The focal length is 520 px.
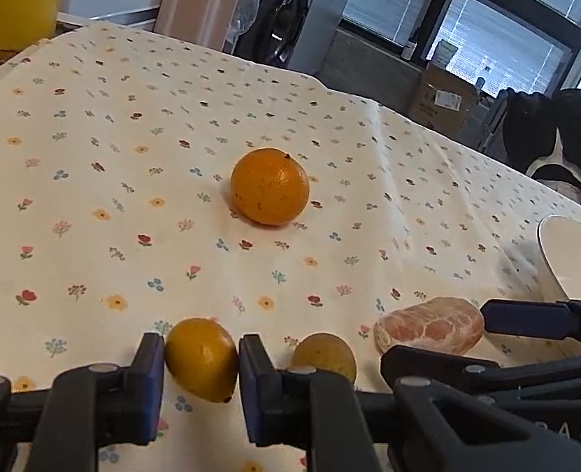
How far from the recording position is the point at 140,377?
109mm

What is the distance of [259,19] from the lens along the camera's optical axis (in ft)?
5.281

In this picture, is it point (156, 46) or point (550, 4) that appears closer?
point (156, 46)

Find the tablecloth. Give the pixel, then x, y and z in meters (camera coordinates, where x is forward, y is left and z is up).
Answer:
[84,204], at (0.215, 0.089, 0.014)

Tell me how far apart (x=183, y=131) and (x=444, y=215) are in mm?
203

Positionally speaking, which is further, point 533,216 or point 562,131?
point 562,131

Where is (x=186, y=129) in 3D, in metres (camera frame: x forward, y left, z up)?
(0.318, 0.065, 0.067)

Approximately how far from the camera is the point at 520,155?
1192mm

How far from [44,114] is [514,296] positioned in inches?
12.52

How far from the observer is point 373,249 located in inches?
11.45

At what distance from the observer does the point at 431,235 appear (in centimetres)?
35.3

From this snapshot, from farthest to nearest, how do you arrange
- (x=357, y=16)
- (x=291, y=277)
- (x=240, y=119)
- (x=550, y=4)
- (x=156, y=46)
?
(x=357, y=16) → (x=550, y=4) → (x=156, y=46) → (x=240, y=119) → (x=291, y=277)

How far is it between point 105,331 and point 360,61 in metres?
2.780

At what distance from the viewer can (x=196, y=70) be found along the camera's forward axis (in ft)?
1.386

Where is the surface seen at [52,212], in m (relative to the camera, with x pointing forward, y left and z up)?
(0.210, 0.103, 0.010)

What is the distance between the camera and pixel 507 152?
1.202 meters

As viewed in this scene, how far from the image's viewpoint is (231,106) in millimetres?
390

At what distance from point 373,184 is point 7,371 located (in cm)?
26.4
